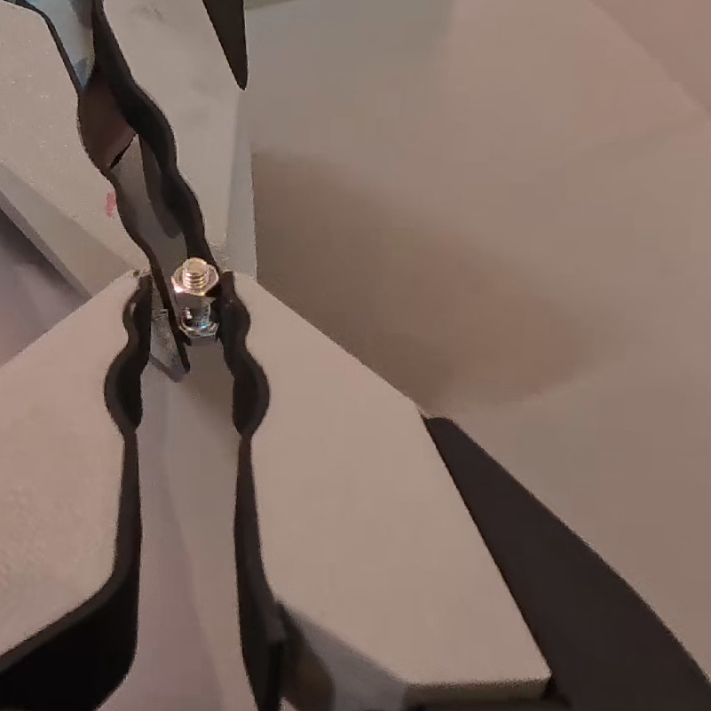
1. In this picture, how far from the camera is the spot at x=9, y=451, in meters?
Around 0.081 m
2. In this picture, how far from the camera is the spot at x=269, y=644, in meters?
Around 0.072 m
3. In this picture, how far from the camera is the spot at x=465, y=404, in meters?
Around 0.239 m
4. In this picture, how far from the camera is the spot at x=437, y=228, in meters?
Around 0.279 m
